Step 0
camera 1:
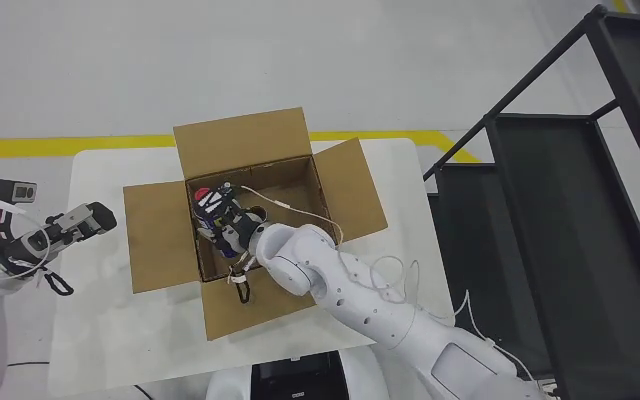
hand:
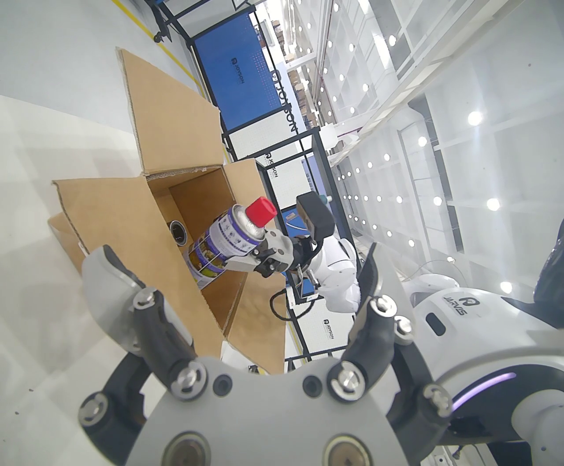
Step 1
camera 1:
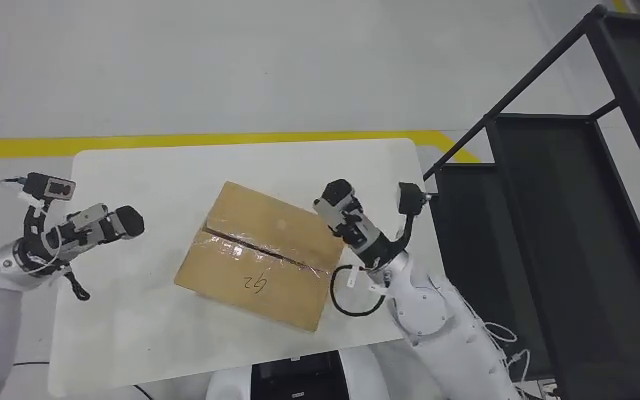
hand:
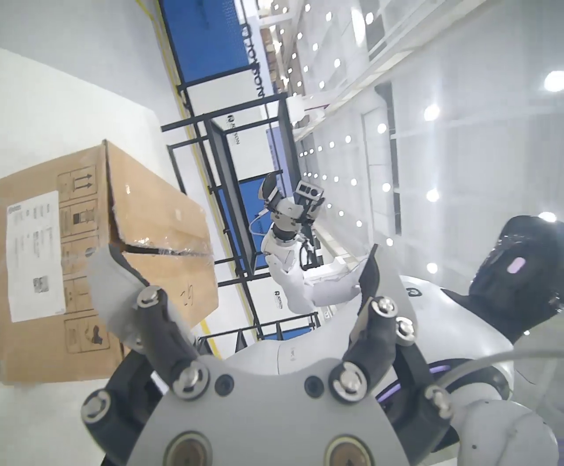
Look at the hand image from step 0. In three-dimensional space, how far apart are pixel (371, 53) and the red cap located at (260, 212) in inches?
Approximately 210.6 inches
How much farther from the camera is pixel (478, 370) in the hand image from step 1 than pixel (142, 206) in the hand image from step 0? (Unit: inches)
4.1 inches
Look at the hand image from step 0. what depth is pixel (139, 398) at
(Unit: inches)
Approximately 2.9 inches
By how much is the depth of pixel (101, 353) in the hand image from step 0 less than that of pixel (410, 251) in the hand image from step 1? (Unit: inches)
172.8 inches
